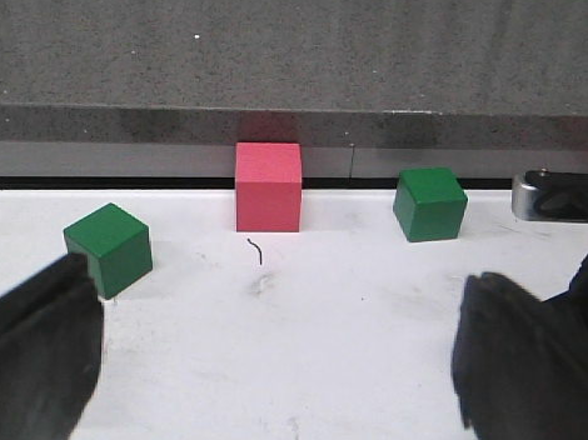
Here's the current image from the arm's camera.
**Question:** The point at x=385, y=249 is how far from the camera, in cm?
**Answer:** It's about 56.8cm away.

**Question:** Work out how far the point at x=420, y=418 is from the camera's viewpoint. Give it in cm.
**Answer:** I'd estimate 44.3cm.

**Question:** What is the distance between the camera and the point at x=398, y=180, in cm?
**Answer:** 64.1cm.

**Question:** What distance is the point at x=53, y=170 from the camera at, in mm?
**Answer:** I'd estimate 609mm.

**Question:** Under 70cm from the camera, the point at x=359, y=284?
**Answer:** Yes.

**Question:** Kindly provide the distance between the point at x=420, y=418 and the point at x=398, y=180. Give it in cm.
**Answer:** roughly 26.7cm

